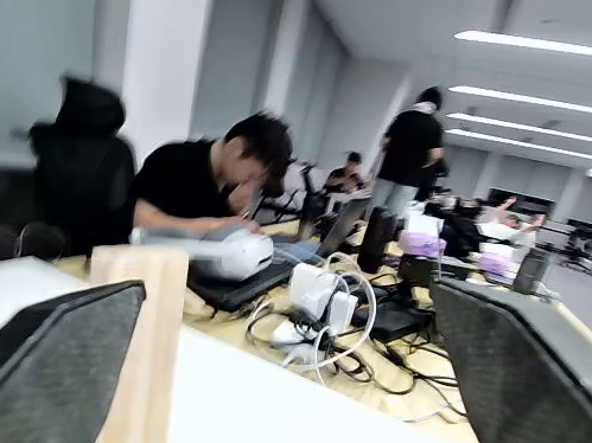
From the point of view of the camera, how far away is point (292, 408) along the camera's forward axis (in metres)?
0.41

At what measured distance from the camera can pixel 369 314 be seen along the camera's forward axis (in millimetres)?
700

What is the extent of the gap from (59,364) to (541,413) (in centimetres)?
8.4

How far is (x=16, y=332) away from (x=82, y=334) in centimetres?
1.1

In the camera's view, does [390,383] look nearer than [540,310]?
No

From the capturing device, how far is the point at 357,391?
1.604 feet

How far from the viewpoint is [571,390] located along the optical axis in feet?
0.17

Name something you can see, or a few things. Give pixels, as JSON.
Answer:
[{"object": "pale pillar", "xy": [164, 68]}]

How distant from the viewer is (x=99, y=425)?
71 millimetres

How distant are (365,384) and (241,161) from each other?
0.80 metres

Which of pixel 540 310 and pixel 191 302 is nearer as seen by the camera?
pixel 540 310

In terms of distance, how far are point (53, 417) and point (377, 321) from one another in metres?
0.70

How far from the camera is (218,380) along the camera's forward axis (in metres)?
0.43

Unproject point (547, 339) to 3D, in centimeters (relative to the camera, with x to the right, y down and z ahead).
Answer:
(4.3, 2.0, 6.1)

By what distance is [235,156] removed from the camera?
44.41 inches

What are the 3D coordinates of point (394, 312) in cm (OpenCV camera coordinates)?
(21.7, 20.0, 77.8)

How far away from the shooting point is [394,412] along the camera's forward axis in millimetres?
461

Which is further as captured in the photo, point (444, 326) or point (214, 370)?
point (214, 370)
